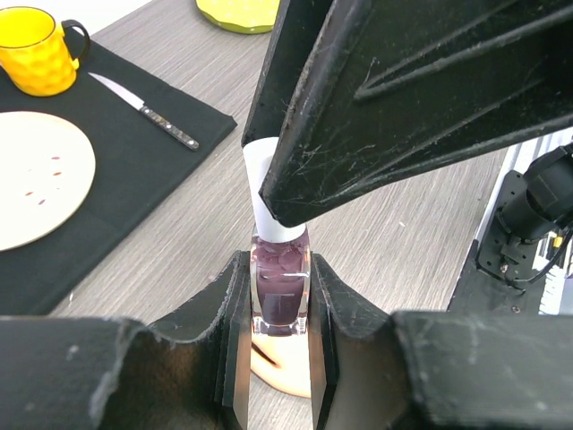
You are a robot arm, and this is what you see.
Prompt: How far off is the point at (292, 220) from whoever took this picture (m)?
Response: 0.09 m

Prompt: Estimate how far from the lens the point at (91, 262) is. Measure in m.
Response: 0.40 m

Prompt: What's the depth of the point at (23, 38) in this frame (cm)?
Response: 50 cm

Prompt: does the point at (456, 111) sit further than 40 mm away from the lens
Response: yes

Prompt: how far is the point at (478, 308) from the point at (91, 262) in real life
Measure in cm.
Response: 47 cm

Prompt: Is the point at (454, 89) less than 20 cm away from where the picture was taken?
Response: yes

